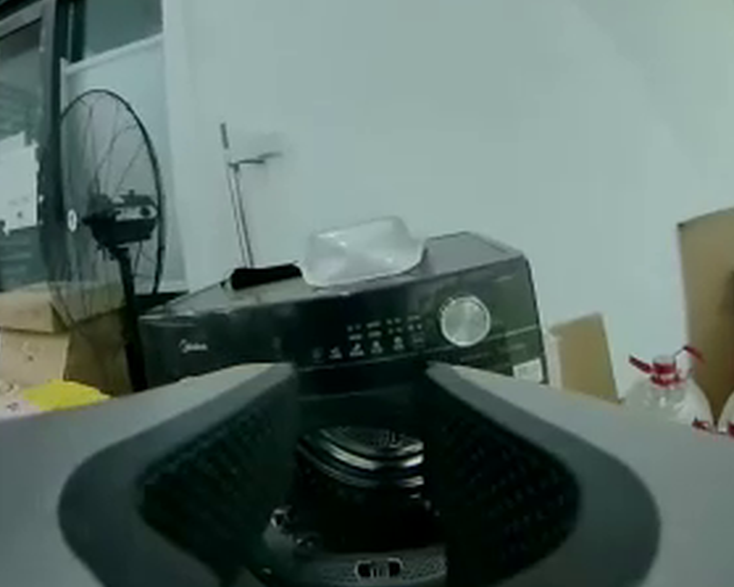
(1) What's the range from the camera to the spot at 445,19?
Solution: about 1081 millimetres
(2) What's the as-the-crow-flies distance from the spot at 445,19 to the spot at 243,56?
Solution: about 716 millimetres
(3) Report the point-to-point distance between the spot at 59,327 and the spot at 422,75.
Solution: about 1553 millimetres
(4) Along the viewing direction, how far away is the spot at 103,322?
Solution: about 1431 millimetres
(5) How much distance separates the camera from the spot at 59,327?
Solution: about 1259 millimetres
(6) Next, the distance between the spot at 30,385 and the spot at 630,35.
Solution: about 2537 millimetres
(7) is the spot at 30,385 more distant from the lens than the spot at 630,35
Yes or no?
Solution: yes
